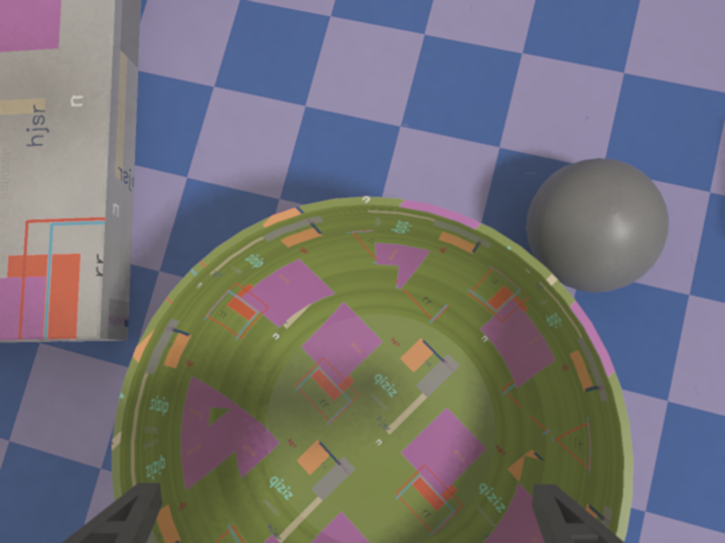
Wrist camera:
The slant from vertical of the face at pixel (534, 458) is 39 degrees.
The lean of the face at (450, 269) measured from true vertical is 30 degrees.
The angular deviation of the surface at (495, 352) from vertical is 45 degrees.
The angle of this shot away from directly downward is 10 degrees.
